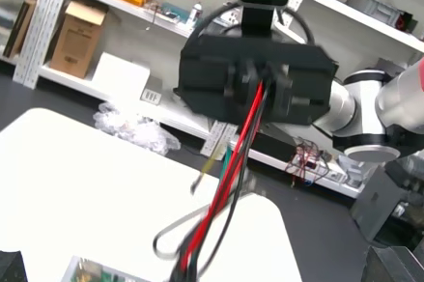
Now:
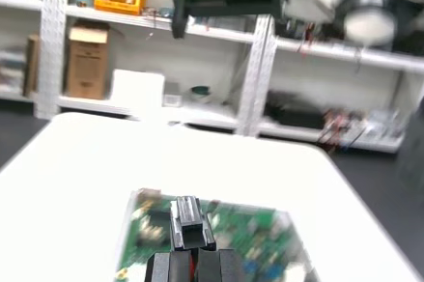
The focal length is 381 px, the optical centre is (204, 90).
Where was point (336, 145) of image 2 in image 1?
[301, 178]
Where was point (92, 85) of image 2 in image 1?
[76, 62]
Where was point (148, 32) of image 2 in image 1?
[145, 25]
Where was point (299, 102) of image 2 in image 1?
[275, 129]
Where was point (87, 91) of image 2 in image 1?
[70, 67]
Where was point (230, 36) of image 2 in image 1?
hidden
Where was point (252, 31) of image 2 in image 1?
hidden
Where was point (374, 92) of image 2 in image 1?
hidden
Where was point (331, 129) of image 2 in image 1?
[299, 163]
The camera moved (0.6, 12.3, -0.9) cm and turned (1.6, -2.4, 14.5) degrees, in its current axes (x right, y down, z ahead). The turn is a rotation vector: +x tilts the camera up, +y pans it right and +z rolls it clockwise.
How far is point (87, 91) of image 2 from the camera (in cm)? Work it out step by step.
Match in image 1: (70, 67)
Lens distortion: small
Without the rotation = (70, 67) rotated by (-1.6, 2.4, -14.5) degrees = (87, 110)
Parallax in y = 110 - 91 = 19 px
Pixels from centre = 110 - 90 = 20 px
Depth = (focal length × move down - pixels from centre × move ahead) / parallax = (381 × 12.3 - 20 × (-0.9)) / 19 = (4686.3 - (-18)) / 19 = 4704.3 / 19 = 247.6 cm
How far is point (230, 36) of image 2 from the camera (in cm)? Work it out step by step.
Match in image 1: hidden, so can't triangulate
Estimated depth ≈ 260.3 cm
